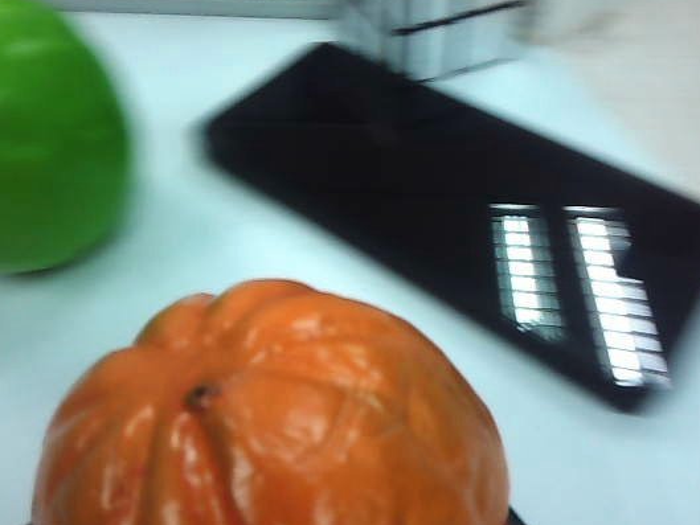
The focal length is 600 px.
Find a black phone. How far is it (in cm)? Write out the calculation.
Position in the image: (474, 218)
Edges: (216, 115), (693, 320)
Size in pixels = sqrt((693 - 216)^2 + (320 - 115)^2) = 519 px
Actual size: about 16.5 cm
Distance = focal length * actual size / size in pixels = 600 * 16.5 / 519 = 19.1 cm
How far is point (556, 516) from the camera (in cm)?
14.1
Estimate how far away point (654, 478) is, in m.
0.146
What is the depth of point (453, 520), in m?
0.075
